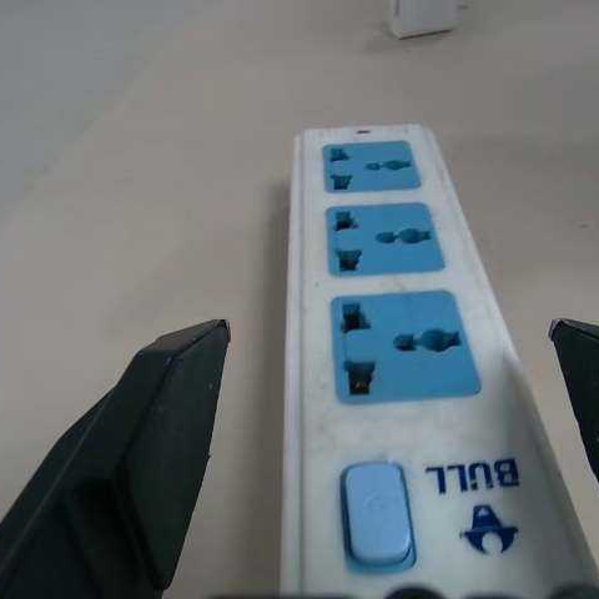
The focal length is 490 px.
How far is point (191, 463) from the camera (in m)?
0.082
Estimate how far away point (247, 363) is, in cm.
15.6
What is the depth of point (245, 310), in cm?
17.1
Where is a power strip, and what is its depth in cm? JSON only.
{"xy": [422, 474], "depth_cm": 9.0}
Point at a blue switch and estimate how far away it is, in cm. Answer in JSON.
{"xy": [381, 545], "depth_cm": 8.1}
